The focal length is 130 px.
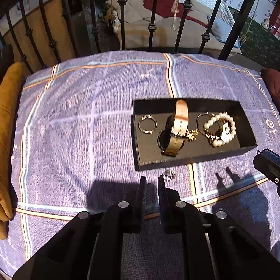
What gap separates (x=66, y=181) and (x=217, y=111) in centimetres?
28.2

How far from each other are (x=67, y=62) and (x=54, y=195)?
1.066 ft

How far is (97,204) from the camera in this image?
157 mm

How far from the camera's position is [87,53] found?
963mm

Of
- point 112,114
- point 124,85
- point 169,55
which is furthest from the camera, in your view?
point 169,55

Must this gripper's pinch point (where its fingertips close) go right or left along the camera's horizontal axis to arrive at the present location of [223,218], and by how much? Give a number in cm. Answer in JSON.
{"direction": "right", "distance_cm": 3.5}

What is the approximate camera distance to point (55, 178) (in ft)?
0.552

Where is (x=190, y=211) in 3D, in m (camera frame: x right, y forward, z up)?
(0.030, 0.068, -0.044)

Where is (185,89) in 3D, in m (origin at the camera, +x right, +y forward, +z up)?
(0.092, 0.248, 0.106)

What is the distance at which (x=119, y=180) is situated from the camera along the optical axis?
0.569 ft

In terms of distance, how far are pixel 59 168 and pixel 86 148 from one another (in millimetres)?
55

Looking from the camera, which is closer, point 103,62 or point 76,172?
point 76,172

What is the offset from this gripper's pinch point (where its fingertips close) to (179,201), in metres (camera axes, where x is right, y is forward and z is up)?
(0.014, -0.050, -0.002)

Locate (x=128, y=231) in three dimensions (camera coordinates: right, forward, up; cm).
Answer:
(-0.8, 6.2, -5.2)

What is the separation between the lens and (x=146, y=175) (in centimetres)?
17.9

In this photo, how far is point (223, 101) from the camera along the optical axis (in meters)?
0.189

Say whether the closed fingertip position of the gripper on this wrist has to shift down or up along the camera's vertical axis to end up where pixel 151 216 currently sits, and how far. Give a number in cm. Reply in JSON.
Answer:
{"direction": "down", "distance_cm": 6.1}

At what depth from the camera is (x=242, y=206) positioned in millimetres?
149

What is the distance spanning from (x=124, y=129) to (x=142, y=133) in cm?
2.9

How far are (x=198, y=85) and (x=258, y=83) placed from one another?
26.2cm

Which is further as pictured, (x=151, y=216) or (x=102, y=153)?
(x=102, y=153)

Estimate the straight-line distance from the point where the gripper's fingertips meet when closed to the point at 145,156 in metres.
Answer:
0.066

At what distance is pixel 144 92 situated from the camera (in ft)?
0.785

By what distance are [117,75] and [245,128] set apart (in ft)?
0.894

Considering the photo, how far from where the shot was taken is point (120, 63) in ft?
0.906

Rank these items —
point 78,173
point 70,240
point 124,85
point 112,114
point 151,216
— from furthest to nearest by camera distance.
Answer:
1. point 124,85
2. point 112,114
3. point 78,173
4. point 151,216
5. point 70,240

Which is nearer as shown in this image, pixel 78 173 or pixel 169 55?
pixel 78 173
